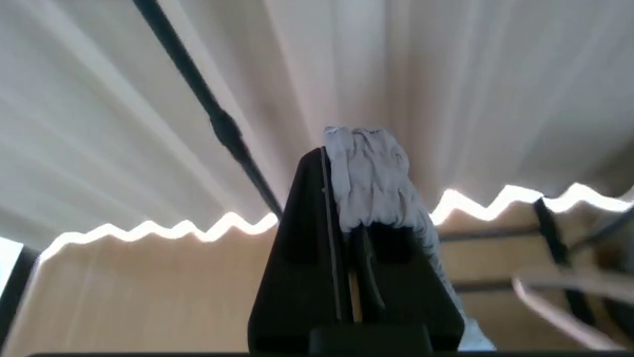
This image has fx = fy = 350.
[request] What is the depth value of the spot at (x=54, y=151)?
Options: 2.190 meters | 1.337 meters | 0.816 meters
[reply] 0.816 meters
[request] Does the spot at (x=302, y=121) fall at a range of less than 0.39 meters from the camera?
Options: Yes | No
[reply] No
[request] Estimate the distance from the camera to the spot at (x=262, y=76).
Options: 0.423 meters | 0.644 meters
[reply] 0.644 meters
[request] What depth would a depth sensor at the camera report for the spot at (x=498, y=320)?
Options: 0.605 meters | 0.366 meters | 0.999 meters | 1.649 meters
[reply] 0.999 meters
[request] depth from camera for the spot at (x=549, y=89)
Options: 0.660 meters | 2.998 meters | 1.407 meters
[reply] 0.660 meters
